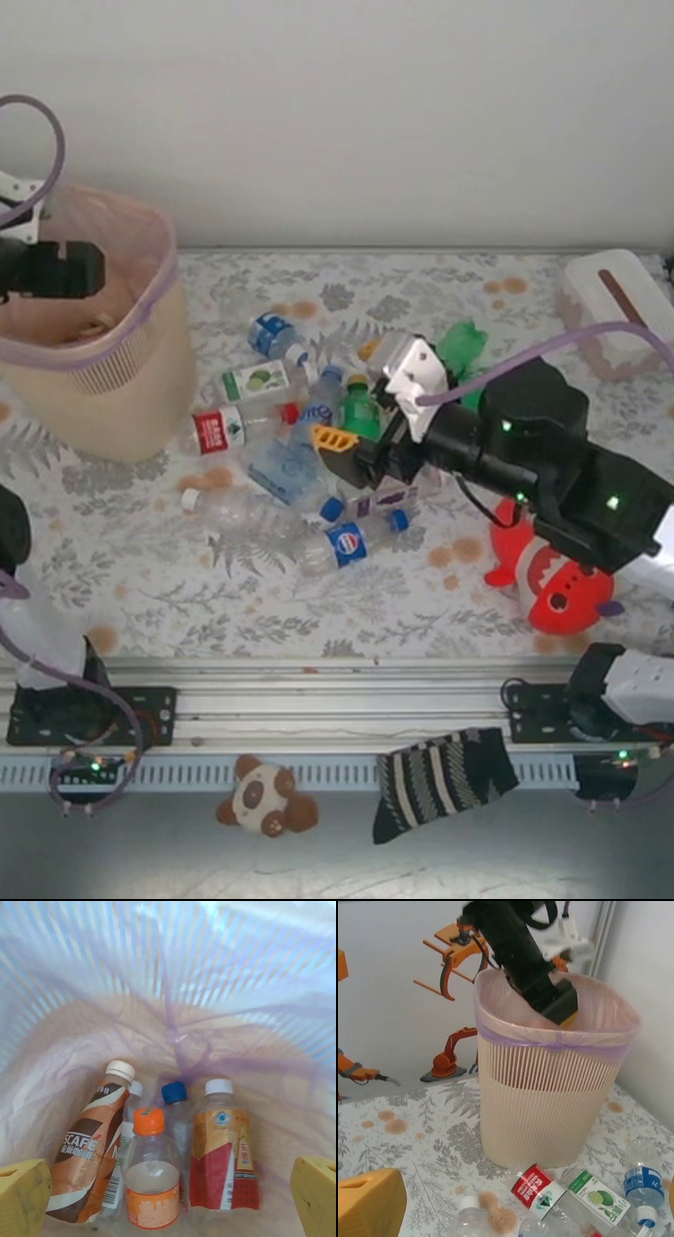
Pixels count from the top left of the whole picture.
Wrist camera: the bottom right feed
The arm's lateral step to align the jaws with the bin at (x=551, y=1095) is 2.2 cm right.
Projected onto the approach axis, the distance from the fingertips to the bin at (x=551, y=1095) comes to 32.3 cm.
